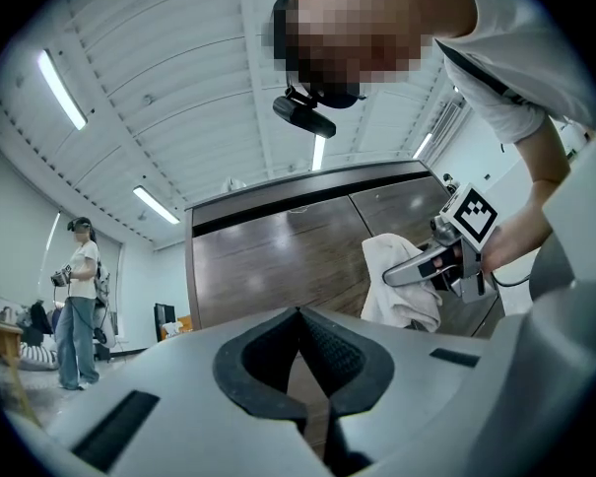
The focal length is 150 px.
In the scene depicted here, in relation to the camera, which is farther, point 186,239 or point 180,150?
point 180,150

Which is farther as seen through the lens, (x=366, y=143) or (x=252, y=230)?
(x=366, y=143)

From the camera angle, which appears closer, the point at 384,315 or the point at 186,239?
the point at 384,315

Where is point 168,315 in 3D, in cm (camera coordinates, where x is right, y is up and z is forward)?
(-313.6, -190.7, 271.3)

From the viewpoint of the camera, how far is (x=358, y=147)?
2.863 meters

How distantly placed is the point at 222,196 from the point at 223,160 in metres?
2.699

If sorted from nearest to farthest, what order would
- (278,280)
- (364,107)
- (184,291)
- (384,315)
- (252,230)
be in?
1. (384,315)
2. (278,280)
3. (252,230)
4. (364,107)
5. (184,291)

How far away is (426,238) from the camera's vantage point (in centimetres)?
29.9

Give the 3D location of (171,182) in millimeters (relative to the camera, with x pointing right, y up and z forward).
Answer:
(-2442, 1070, 2262)

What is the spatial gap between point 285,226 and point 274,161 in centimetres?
296.4

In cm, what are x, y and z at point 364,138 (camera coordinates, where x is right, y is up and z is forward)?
(139.0, 209.8, 261.8)

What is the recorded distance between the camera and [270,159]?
2.552 m

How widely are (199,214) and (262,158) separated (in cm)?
280.8

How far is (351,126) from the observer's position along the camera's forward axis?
2.499 metres

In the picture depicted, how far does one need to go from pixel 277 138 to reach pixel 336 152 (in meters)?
1.437

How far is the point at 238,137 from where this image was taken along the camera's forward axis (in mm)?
2090

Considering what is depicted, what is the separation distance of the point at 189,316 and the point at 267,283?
13.616 feet

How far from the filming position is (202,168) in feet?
7.577

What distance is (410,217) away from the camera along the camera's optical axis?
0.320 m

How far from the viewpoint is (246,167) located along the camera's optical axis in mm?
2687

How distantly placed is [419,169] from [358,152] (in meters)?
3.207

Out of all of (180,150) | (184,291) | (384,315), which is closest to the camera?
(384,315)

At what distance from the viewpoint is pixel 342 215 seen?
0.313 metres
